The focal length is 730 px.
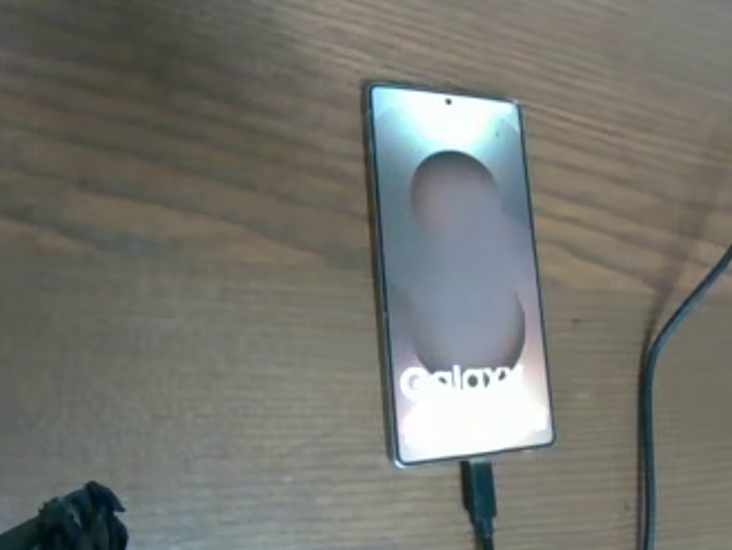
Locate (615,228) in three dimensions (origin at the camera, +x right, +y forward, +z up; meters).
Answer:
(0.129, 0.360, 0.024)

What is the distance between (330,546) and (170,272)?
4.68 inches

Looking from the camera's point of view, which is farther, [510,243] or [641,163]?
[641,163]

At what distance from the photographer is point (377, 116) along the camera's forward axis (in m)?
0.32

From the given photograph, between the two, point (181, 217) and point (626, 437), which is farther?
point (626, 437)

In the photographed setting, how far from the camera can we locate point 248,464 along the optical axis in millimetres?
273

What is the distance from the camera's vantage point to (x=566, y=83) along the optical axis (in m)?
0.37

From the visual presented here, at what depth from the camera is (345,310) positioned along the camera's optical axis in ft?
0.98

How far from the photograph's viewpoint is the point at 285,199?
0.30 meters

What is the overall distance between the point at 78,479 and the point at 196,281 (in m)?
0.08

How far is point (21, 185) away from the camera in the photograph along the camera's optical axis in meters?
0.27

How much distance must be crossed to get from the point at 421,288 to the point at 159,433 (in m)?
0.12

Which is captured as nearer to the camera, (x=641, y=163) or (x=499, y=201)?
(x=499, y=201)

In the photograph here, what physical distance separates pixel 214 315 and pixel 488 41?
0.620 feet

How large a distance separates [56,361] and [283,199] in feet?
0.33

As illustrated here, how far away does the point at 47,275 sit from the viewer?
263 mm

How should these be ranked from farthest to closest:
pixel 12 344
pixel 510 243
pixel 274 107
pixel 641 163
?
pixel 641 163, pixel 510 243, pixel 274 107, pixel 12 344

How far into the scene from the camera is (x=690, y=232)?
0.38 metres

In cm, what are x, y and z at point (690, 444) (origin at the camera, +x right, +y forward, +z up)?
(16.8, 35.2, -8.8)

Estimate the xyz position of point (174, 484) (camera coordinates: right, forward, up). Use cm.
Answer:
(-6.6, 26.3, -7.4)

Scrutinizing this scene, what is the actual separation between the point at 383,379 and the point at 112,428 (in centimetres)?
10.2

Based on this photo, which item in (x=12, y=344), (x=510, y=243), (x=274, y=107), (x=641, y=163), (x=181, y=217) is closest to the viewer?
(x=12, y=344)

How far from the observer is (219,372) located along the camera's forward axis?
0.906 ft
